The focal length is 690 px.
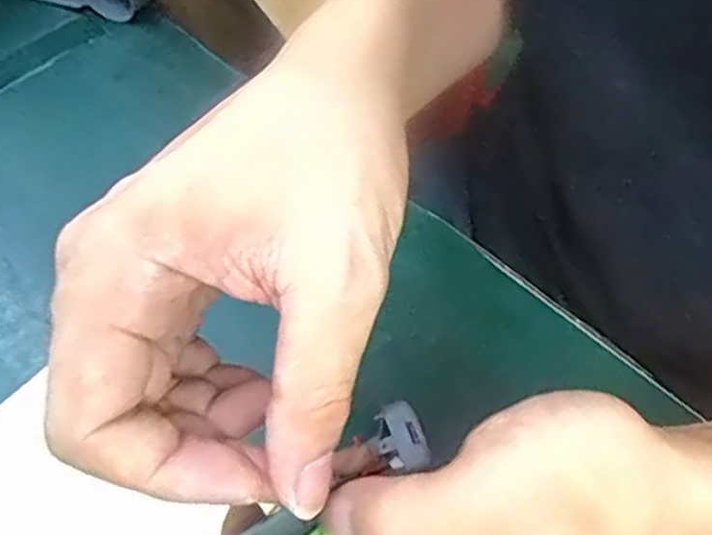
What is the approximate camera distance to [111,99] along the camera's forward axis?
0.431 meters

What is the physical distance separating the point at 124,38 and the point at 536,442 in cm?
38.0

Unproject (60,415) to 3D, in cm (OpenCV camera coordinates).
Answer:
(-6.5, 3.2, 17.1)

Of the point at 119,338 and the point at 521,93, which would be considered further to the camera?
the point at 521,93

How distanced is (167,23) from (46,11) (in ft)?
0.251

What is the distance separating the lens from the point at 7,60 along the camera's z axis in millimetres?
444

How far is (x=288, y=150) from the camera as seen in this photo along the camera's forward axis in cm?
17.7

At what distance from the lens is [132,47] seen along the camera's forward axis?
0.444 meters

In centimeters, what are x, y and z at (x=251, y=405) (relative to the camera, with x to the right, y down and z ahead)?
(-2.9, 4.0, 21.3)

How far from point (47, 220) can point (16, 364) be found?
3.07 inches

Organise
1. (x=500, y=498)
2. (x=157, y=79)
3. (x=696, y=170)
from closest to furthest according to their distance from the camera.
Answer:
(x=500, y=498)
(x=696, y=170)
(x=157, y=79)

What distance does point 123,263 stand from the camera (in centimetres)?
16.6

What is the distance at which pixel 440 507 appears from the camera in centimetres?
17.1

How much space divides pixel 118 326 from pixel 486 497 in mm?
94

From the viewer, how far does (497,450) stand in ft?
0.570

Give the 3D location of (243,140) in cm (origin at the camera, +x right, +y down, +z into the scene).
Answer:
(-2.7, -3.2, 17.7)

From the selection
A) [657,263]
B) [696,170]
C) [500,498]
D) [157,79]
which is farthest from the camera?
[157,79]

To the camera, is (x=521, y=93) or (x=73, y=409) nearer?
(x=73, y=409)

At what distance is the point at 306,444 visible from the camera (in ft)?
0.612

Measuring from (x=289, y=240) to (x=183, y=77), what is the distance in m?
0.293

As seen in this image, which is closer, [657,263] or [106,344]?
[106,344]

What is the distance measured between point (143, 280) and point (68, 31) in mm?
348

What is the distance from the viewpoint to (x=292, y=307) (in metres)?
0.180
